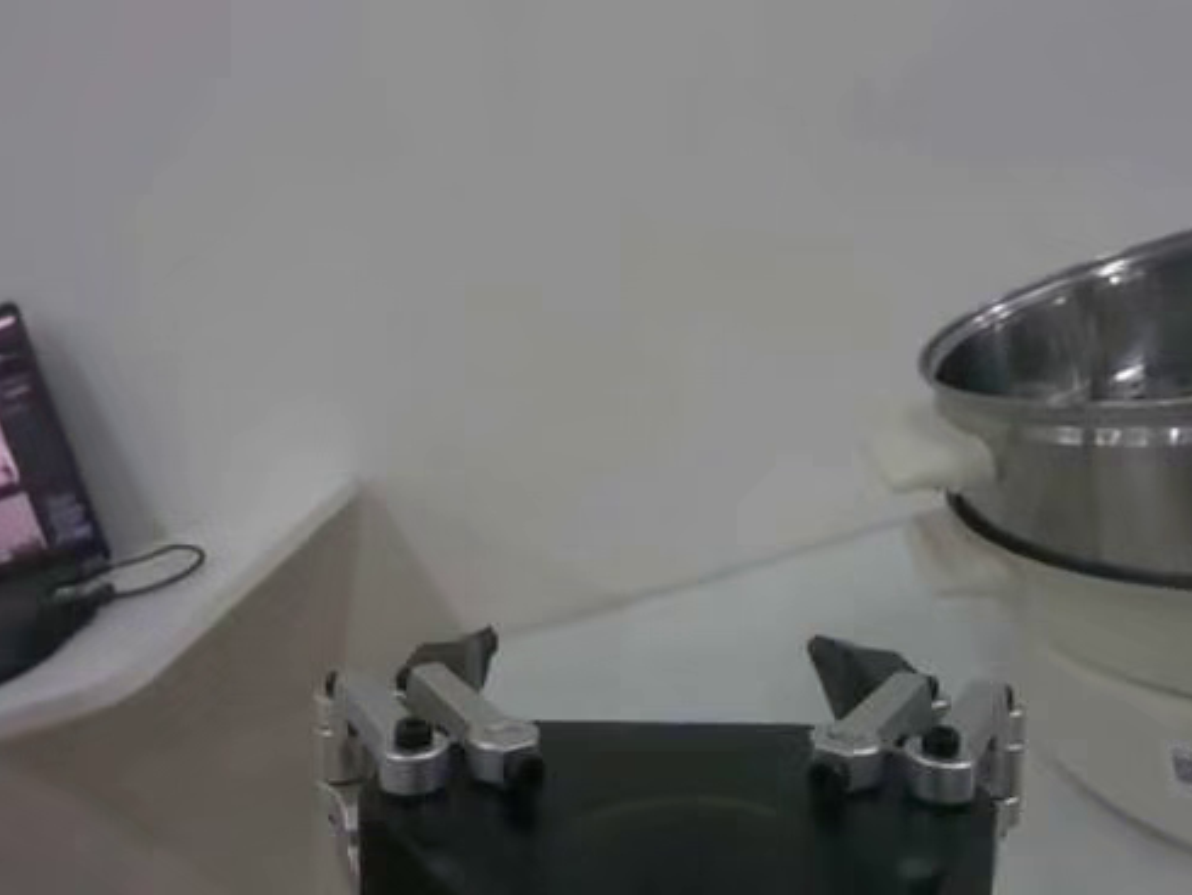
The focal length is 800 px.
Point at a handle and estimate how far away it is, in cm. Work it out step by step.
Location: (930, 458)
Opposite edges: (869, 450), (983, 445)
Apparent size = √((983 − 869)² + (450 − 445)²) = 114 px
True size ≈ 5.5 cm
Distance from the camera = focal length × true size / apparent size = 800 × 5.5 / 114 = 38.6 cm
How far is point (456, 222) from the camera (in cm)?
69.8
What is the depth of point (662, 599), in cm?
76.2
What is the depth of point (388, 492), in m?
0.775
